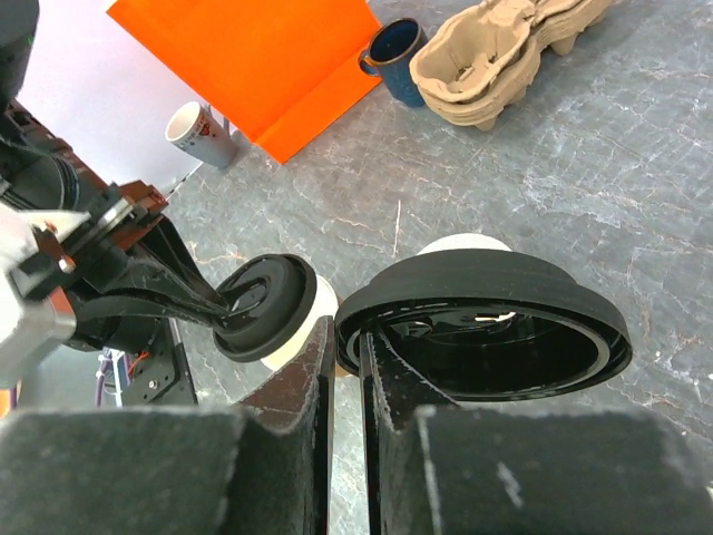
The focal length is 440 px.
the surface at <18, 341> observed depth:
0.15 m
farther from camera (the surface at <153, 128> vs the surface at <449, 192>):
the surface at <153, 128>
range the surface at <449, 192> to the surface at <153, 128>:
0.54 m
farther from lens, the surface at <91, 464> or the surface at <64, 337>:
the surface at <64, 337>
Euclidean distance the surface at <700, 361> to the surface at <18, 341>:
0.38 m
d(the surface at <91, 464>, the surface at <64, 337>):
0.16 m
